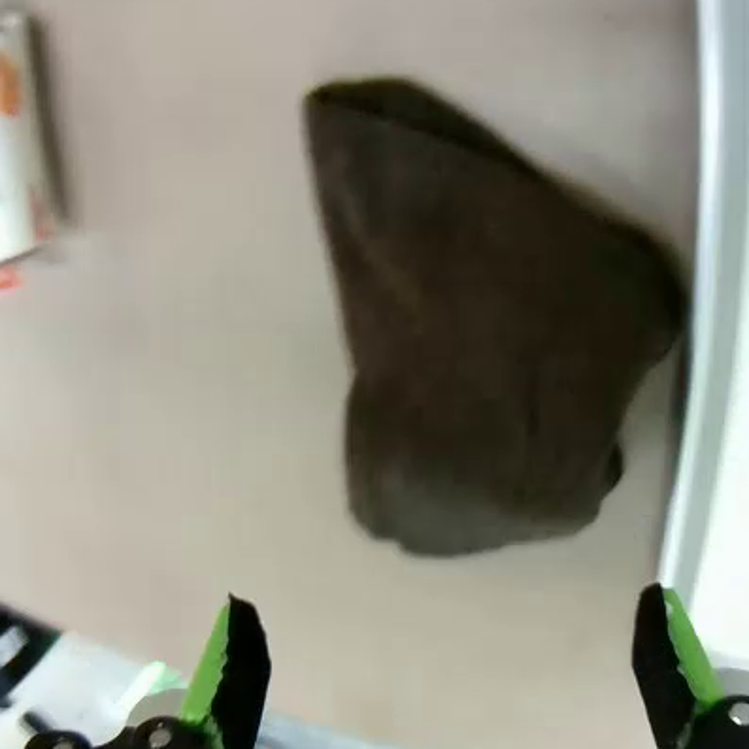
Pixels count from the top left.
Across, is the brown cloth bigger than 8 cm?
yes
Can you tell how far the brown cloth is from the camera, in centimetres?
From the lens, the brown cloth is about 21.1 cm away.
